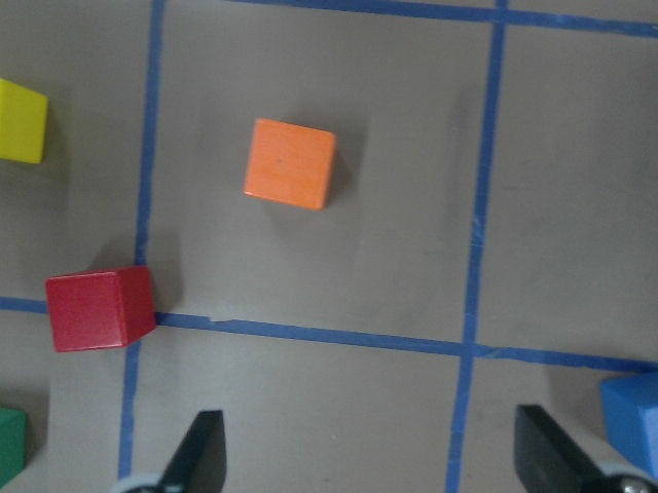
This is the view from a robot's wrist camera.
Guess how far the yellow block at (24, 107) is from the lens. approx. 12.2 inches
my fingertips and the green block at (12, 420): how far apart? approx. 12.3 inches
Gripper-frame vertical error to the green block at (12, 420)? 3.5 inches down
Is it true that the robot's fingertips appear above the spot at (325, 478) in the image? yes
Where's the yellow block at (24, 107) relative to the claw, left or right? left
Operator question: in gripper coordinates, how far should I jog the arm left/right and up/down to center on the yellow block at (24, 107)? 8.4 inches to the left / 5.2 inches up
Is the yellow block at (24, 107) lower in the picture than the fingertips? no
